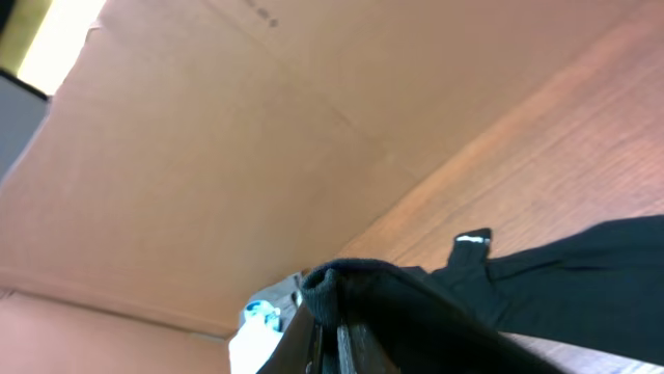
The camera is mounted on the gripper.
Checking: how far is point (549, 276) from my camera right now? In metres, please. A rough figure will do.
0.54
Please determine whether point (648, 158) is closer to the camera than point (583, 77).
Yes.
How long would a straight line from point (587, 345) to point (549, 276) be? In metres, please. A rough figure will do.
0.11
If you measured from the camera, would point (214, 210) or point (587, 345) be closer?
point (587, 345)
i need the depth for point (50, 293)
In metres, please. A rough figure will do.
0.92
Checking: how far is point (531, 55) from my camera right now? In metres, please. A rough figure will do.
0.74
